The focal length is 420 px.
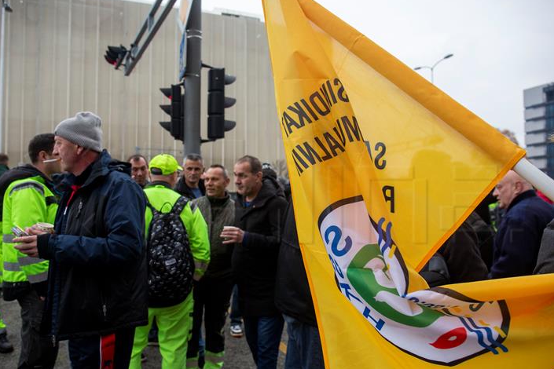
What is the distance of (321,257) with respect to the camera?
1.74 metres

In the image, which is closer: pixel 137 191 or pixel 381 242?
pixel 381 242

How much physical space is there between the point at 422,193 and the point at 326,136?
0.44 m

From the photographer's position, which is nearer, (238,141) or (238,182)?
(238,182)

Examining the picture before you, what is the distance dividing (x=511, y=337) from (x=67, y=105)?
34266mm

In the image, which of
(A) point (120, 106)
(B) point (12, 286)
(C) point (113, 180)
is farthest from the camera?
(A) point (120, 106)

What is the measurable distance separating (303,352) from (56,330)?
1.40m

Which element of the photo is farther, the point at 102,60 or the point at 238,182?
the point at 102,60

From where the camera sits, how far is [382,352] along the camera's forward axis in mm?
1512

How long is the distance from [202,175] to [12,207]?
2.25 metres

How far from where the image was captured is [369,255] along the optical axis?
62.7 inches

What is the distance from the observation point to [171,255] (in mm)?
3212

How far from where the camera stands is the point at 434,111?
1.47 meters

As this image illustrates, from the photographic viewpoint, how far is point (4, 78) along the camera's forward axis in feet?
96.0

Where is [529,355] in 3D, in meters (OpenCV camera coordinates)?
(0.81, 0.55, 1.36)

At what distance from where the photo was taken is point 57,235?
242cm

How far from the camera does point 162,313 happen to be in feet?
10.8

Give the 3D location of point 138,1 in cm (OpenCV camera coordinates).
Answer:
(-1126, -1493, 3479)

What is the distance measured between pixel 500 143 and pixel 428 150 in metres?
0.22

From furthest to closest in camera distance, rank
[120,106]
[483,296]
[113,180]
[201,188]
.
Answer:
[120,106] > [201,188] > [113,180] > [483,296]

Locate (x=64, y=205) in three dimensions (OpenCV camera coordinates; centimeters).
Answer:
(-133, 13, 264)

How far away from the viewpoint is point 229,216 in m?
4.21

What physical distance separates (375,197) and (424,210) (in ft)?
0.59
